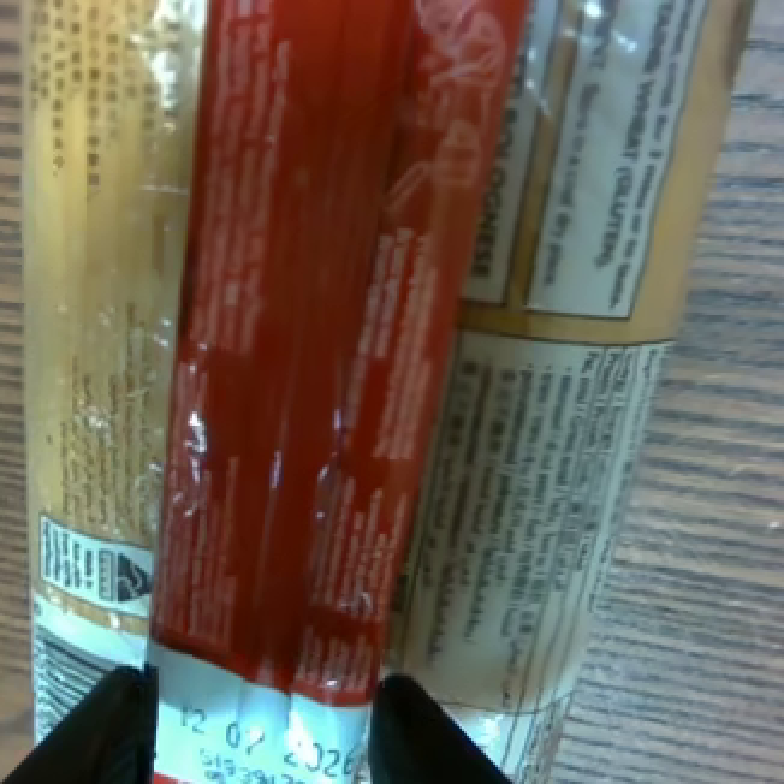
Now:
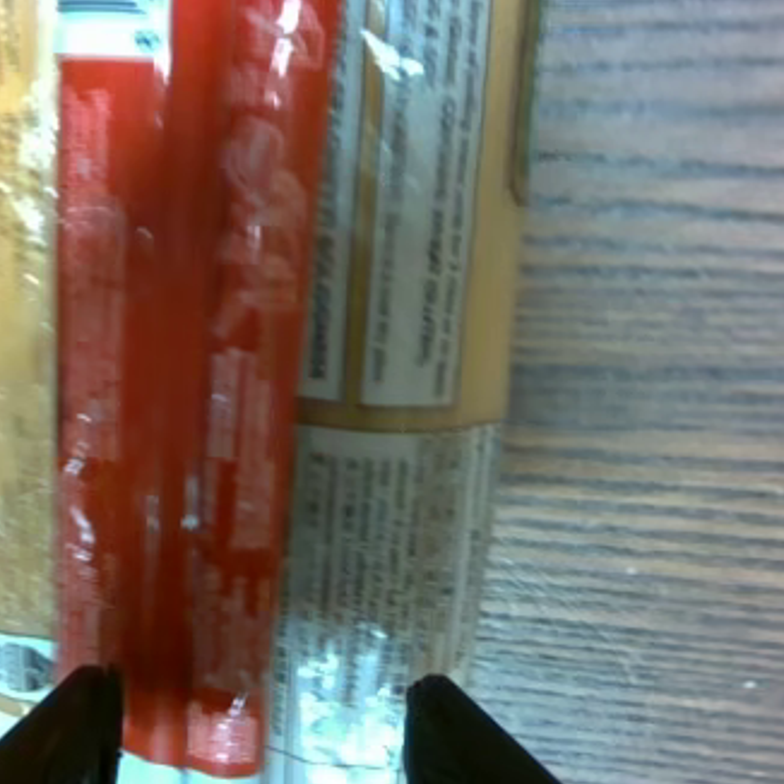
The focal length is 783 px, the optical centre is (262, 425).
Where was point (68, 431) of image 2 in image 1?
[196, 318]
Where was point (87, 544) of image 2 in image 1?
[201, 447]
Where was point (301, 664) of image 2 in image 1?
[422, 594]
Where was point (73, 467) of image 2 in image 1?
[194, 360]
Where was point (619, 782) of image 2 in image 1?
[727, 747]
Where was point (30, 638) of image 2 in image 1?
[126, 546]
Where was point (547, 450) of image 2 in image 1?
[696, 385]
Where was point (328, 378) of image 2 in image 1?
[492, 276]
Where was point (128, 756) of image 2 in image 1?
[231, 678]
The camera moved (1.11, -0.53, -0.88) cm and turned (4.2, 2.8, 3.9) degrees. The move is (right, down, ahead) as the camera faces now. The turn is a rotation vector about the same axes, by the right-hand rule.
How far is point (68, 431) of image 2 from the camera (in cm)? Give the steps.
Same point in image 1: (196, 318)
Lens distortion: small
Corrected for the turn = (196, 318) rotated by (-4.2, -2.8, -3.9) degrees = (153, 382)
Parallax in x = 153 - 68 = 85 px
Pixels from centre = 153 - 262 = -109 px
Depth = (focal length * move right - pixels from centre * move ahead) / parallax = (783 * 1.11 - (-109) * (-0.88)) / 85 = (869.13 - 95.92) / 85 = 773.21 / 85 = 9.1 cm
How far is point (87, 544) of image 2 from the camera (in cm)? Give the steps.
Same point in image 1: (201, 447)
Lens distortion: small
Corrected for the turn = (201, 447) rotated by (-4.2, -2.8, -3.9) degrees = (166, 510)
Parallax in x = 166 - 87 = 79 px
Pixels from centre = 166 - 262 = -96 px
Depth = (focal length * move right - pixels from centre * move ahead) / parallax = (783 * 1.11 - (-96) * (-0.88)) / 79 = (869.13 - 84.48) / 79 = 784.65 / 79 = 9.9 cm
